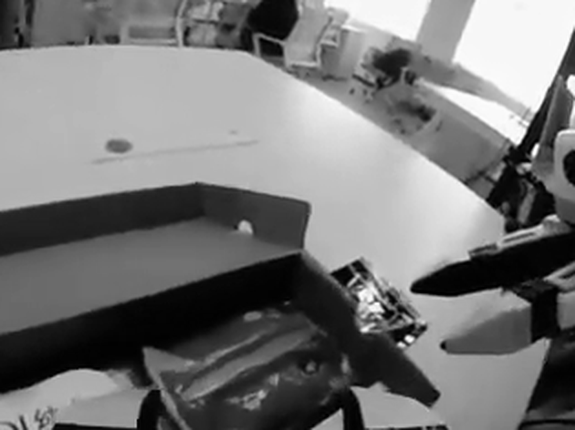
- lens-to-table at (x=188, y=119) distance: 64.8 cm
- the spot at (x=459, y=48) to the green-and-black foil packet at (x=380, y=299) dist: 493.6 cm
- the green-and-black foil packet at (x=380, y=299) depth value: 41.9 cm
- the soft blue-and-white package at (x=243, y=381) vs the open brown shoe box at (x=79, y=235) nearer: the soft blue-and-white package
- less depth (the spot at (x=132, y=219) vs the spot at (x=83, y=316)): the spot at (x=83, y=316)
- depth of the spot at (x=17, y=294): 20.4 cm
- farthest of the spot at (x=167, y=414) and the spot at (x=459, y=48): the spot at (x=459, y=48)
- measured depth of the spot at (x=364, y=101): 418.0 cm
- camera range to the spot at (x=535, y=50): 366.0 cm
